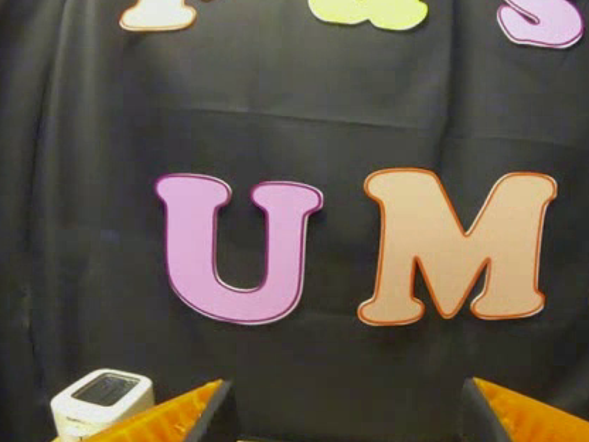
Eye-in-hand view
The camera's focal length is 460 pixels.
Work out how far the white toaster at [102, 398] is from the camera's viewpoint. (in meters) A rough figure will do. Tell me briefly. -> The range from the camera to the white toaster at [102, 398] is 0.65 m.
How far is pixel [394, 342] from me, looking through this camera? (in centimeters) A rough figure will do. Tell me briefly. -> Pixel [394, 342] lies at roughly 75 cm from the camera.
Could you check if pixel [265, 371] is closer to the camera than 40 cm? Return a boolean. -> False
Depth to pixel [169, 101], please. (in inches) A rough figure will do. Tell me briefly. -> The z-distance from the camera to pixel [169, 101] is 31 in.
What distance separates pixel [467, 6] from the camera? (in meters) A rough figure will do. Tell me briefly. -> In camera coordinates, pixel [467, 6] has a depth of 0.69 m.
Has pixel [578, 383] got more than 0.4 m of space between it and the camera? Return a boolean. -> True
